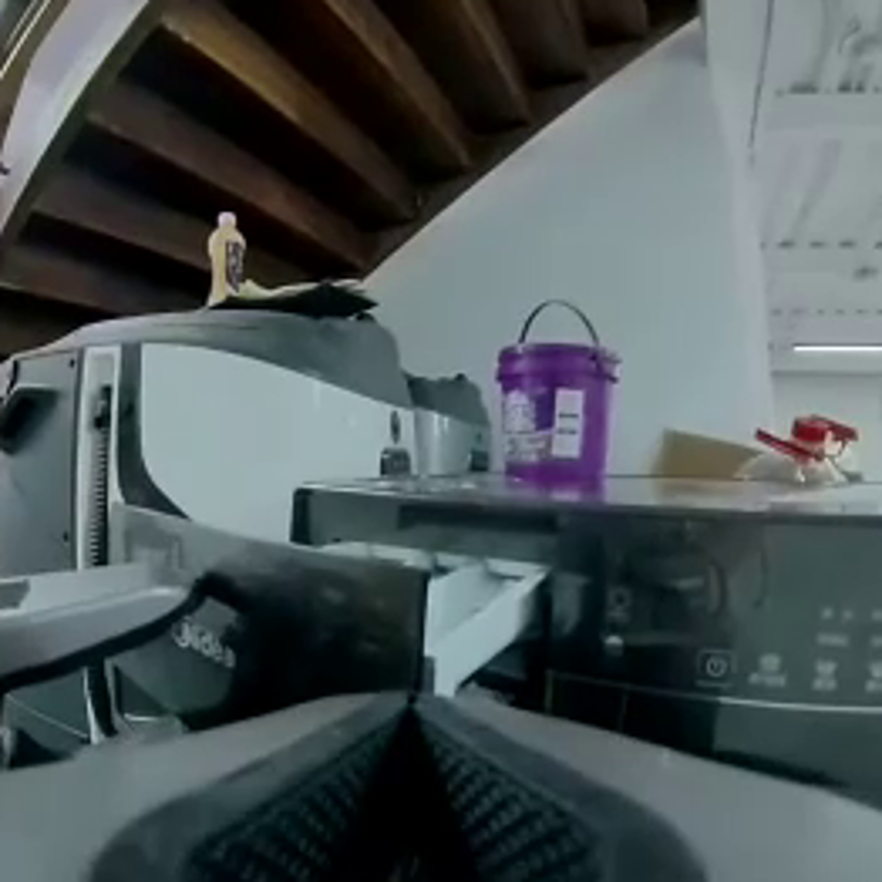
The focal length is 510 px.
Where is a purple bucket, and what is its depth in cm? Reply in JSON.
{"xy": [550, 412], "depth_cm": 62.2}
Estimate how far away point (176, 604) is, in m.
0.168
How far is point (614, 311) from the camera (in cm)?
161.3
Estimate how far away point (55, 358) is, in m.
0.665
